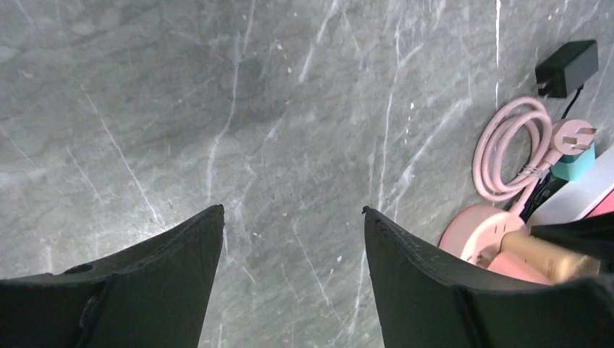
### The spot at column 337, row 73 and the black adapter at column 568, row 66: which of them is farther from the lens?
the black adapter at column 568, row 66

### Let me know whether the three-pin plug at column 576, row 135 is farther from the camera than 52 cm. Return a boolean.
false

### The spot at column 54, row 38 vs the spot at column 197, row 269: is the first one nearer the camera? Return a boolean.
false

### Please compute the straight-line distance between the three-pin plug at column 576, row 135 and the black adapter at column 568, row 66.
7.4 cm

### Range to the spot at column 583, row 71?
30.1 cm

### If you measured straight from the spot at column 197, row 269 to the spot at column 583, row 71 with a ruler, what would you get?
38.7 cm

